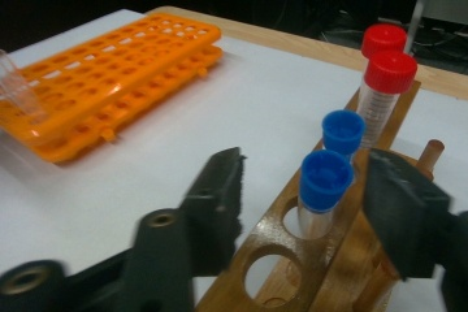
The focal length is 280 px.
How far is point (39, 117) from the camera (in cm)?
23.6
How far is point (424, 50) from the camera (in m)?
1.657
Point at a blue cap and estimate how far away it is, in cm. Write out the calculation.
Position in the image: (326, 169)
Edges: (304, 203), (339, 154)
Apparent span = √((339 - 304)² + (203 - 154)²) = 60 px
Physical span ≈ 1.6 cm
Distance from the camera = focal length × physical span / apparent span = 280 × 1.6 / 60 = 7.5 cm
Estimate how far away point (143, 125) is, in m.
0.303
